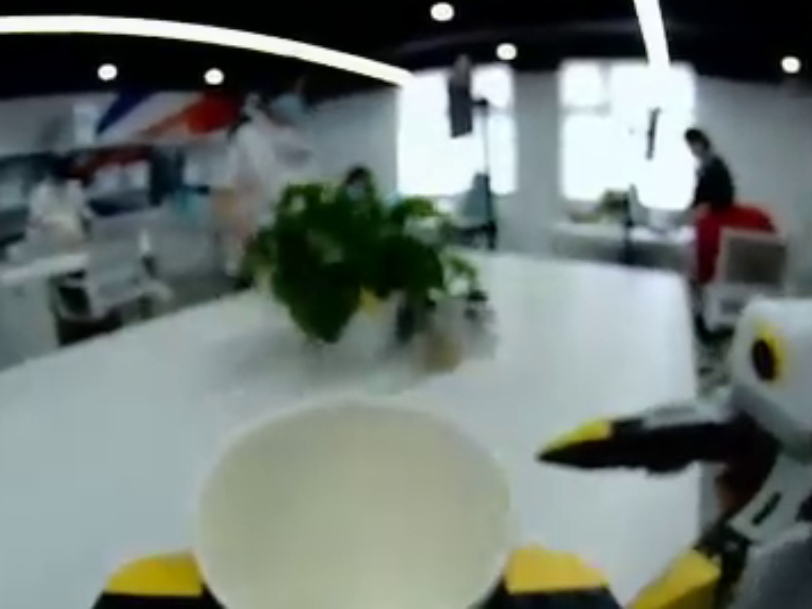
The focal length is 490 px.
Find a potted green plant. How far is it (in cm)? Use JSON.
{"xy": [343, 252], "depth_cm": 70.2}
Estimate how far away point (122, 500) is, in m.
0.477
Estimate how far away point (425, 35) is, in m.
4.412
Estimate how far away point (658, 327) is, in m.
0.932
